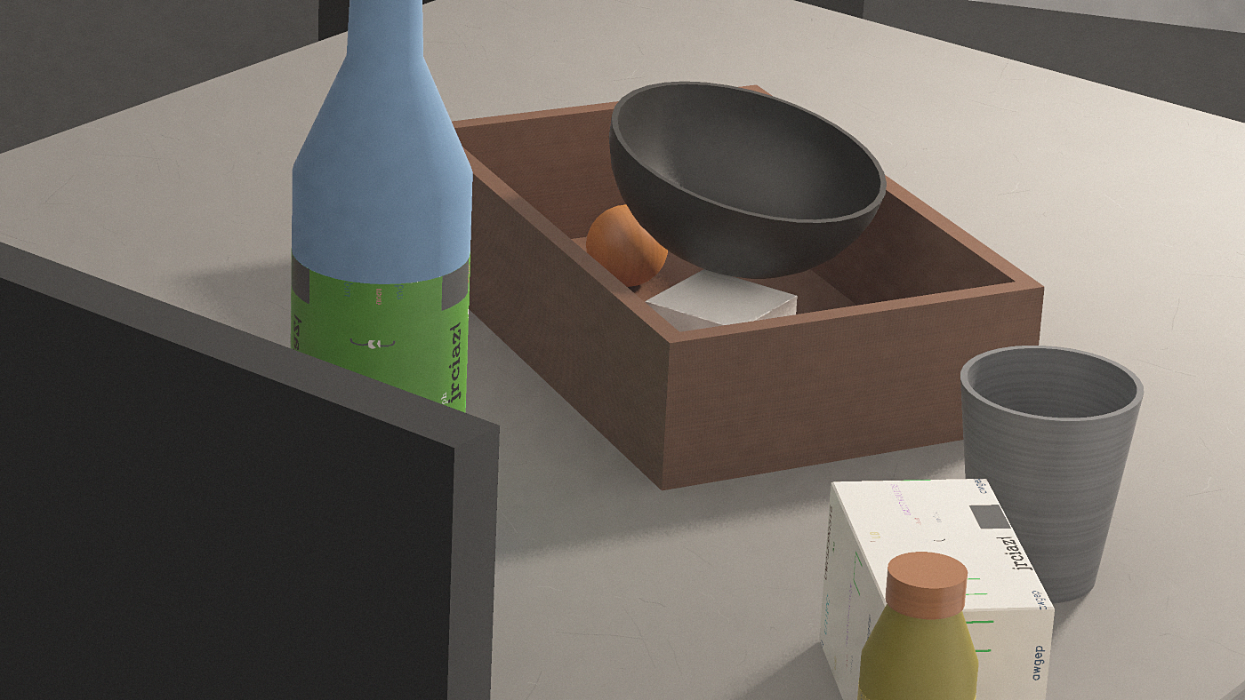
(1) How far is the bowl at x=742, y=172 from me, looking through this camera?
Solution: 187 centimetres
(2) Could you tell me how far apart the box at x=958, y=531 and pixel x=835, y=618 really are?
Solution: 7 centimetres
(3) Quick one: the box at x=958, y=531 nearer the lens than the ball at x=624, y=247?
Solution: yes
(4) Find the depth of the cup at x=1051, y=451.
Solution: 158 centimetres
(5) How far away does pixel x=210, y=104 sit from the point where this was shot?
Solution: 215 centimetres
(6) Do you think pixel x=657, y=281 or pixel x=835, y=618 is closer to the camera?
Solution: pixel x=835, y=618
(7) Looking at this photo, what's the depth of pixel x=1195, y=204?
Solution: 207 centimetres
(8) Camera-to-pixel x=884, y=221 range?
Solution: 187 centimetres
